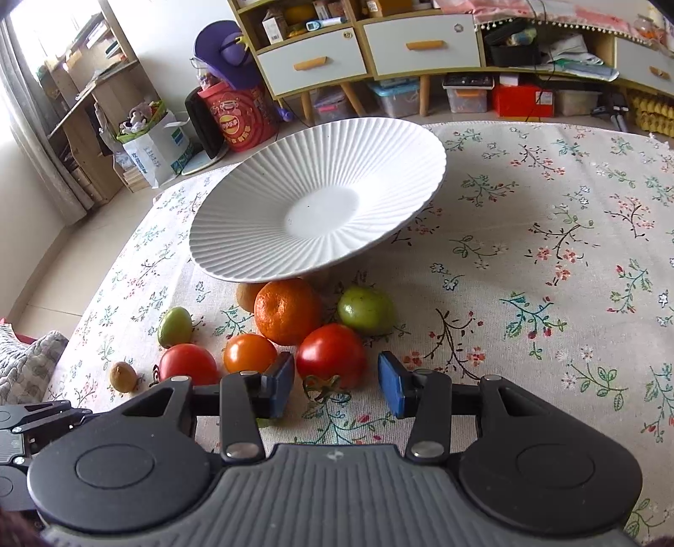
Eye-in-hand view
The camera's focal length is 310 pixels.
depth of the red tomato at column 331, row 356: 6 inches.
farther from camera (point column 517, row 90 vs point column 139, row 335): Point column 517, row 90.
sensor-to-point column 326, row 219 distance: 10 inches.
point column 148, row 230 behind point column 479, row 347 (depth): 8 inches.
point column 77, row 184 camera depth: 58 inches.
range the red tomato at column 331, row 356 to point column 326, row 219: 5 inches.
